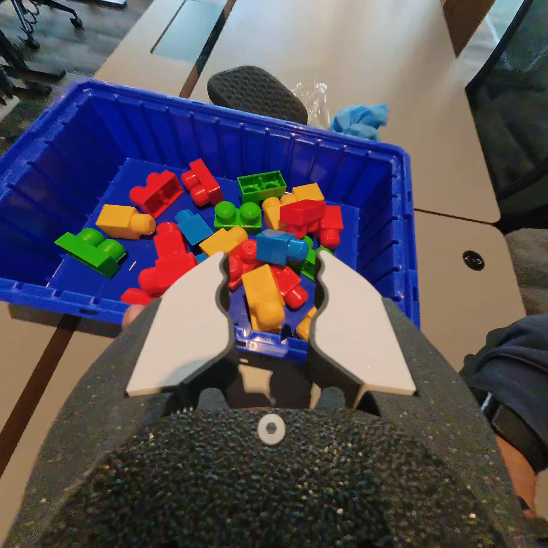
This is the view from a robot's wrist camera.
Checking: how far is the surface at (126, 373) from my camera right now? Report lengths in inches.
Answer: Estimated at 2.5 in.
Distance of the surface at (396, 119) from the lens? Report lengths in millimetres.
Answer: 470 mm or so.
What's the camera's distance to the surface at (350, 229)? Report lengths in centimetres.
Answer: It's about 35.4 cm away.
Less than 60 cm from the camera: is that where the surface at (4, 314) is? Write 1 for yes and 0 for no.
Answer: 1
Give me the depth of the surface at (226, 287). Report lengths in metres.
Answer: 0.101 m from the camera.
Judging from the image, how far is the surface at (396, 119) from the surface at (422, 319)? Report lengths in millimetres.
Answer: approx 412 mm
